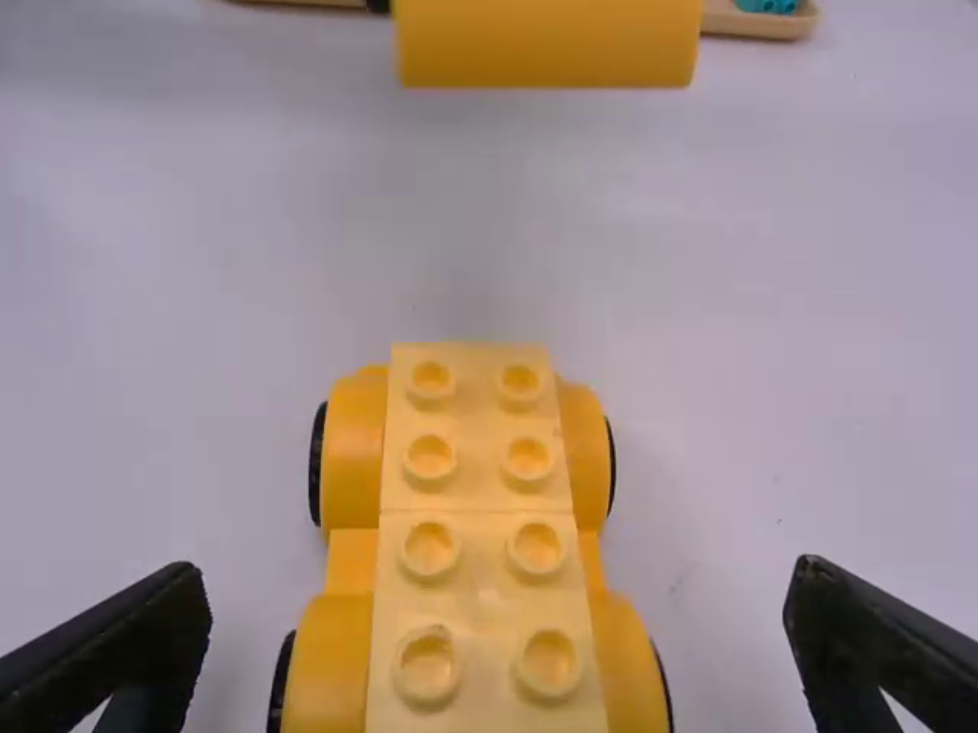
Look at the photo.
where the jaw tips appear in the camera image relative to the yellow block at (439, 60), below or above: below
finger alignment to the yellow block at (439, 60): left by 0.8 centimeters, then up by 7.6 centimeters
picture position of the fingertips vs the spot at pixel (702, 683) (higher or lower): higher
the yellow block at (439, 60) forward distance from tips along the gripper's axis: 2.3 centimeters
